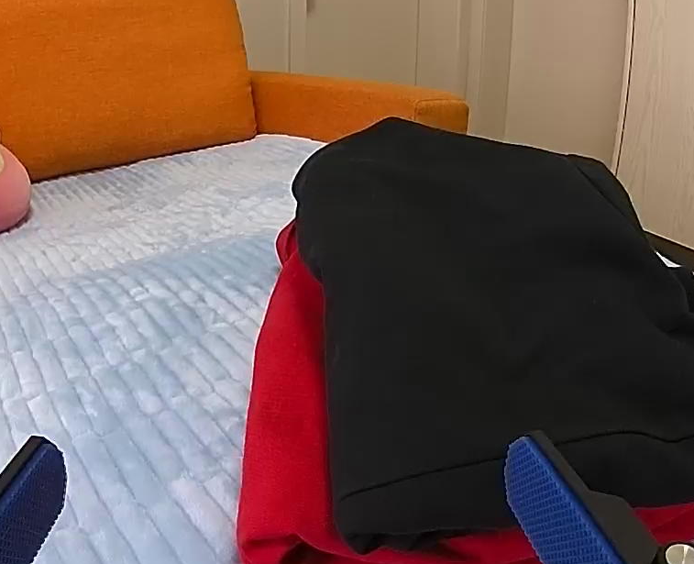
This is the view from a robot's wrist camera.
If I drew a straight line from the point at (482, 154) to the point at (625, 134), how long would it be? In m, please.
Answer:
1.409 m.
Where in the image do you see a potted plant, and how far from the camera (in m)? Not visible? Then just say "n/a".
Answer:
n/a
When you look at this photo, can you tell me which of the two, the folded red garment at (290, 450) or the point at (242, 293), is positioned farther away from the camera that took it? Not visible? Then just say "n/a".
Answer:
The point at (242, 293).
